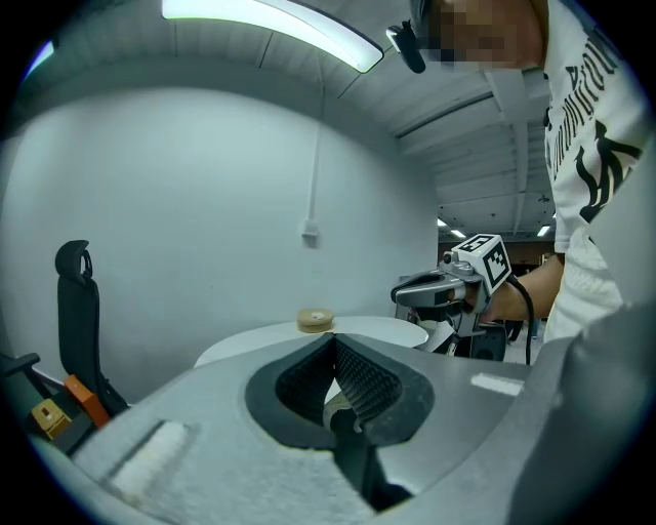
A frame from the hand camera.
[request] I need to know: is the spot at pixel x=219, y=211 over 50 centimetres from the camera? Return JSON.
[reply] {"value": true}
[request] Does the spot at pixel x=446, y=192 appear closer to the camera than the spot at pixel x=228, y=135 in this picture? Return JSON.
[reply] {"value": false}
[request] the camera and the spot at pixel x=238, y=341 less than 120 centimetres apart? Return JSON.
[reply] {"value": true}
